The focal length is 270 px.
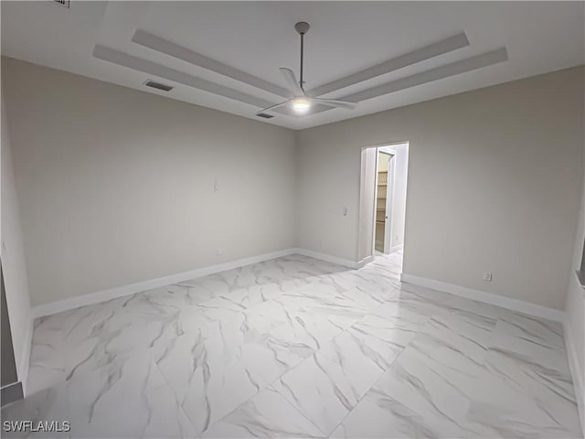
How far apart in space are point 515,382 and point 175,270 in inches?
158

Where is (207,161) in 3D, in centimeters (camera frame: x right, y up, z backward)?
(-135, 92, -423)

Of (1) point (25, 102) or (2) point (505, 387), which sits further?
(1) point (25, 102)

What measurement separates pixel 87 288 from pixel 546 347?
488 cm

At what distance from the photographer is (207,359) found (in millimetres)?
2258

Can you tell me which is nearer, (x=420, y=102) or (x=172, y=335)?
(x=172, y=335)

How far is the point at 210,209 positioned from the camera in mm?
4352

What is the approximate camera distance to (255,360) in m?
2.26

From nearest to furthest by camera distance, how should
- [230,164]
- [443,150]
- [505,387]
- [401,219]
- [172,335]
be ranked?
[505,387], [172,335], [443,150], [230,164], [401,219]

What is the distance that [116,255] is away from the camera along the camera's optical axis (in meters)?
3.44

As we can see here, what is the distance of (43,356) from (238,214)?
118 inches

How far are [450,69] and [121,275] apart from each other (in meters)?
4.64

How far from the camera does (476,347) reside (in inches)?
96.6

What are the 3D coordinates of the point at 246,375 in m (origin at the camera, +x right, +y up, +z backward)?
(-0.36, -1.21, -2.08)

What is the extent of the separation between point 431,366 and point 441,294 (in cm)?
168

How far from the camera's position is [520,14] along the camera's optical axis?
1958 mm

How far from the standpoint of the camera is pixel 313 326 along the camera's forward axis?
2.80 meters

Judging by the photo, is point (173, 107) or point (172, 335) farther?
point (173, 107)

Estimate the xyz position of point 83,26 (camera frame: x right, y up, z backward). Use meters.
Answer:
(-1.70, 1.57, -2.18)

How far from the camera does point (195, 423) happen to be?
5.42 ft

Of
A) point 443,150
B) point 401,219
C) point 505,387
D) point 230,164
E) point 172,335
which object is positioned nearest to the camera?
point 505,387

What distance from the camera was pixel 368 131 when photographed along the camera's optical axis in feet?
14.6

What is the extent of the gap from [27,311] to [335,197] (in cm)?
443
